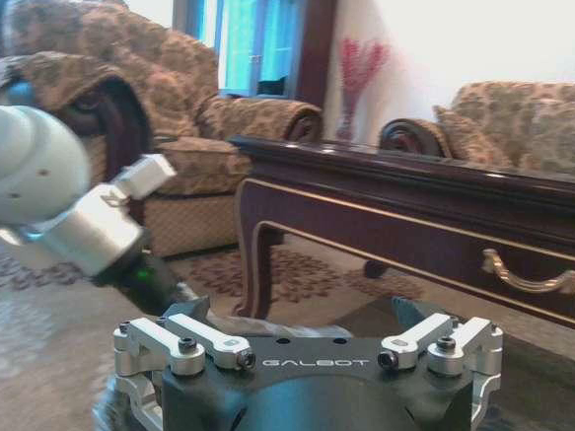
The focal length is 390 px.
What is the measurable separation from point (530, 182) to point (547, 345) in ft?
2.885

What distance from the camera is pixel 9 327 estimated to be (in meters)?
0.923

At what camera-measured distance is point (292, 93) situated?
3.053 m

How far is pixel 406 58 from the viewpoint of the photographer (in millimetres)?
2827

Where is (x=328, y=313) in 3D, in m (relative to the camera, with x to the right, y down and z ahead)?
(0.130, 0.308, 1.224)

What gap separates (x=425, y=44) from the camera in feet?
8.961

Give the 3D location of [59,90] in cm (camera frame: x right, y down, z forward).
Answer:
(-59.4, -32.7, 99.1)

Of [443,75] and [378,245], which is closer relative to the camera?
[378,245]

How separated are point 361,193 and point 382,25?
8.629 ft

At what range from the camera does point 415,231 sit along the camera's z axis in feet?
2.343

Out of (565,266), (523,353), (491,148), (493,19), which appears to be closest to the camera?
(565,266)

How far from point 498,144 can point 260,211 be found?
176.8 cm

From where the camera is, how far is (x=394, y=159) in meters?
0.702

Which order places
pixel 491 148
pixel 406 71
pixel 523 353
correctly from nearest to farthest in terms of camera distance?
pixel 523 353 → pixel 491 148 → pixel 406 71

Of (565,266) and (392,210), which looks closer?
(565,266)

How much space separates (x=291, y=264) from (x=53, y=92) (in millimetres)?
1032

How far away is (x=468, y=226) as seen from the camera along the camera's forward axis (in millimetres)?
653

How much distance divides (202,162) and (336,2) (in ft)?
8.074

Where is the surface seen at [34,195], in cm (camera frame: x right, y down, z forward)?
(-20.2, -1.6, 30.2)

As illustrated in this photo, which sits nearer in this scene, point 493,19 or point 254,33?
point 493,19

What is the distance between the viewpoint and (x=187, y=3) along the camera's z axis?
3698mm

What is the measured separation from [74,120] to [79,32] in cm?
74.4

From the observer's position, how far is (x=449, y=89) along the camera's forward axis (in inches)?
104.55
